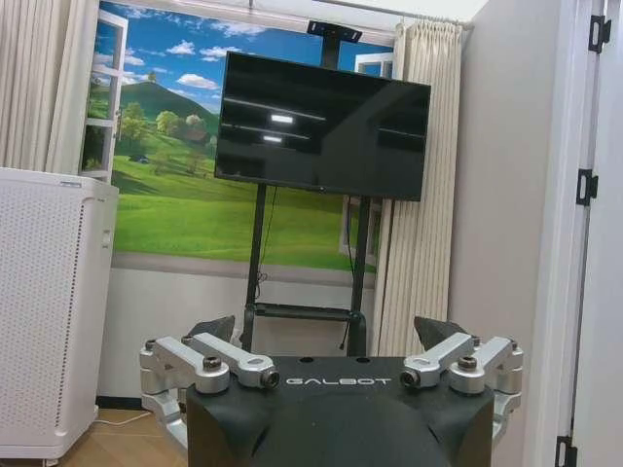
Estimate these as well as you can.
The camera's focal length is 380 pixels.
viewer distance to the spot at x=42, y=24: 1.67 m
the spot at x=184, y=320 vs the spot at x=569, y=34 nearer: The spot at x=569, y=34
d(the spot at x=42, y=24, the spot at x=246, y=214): 1.22 m
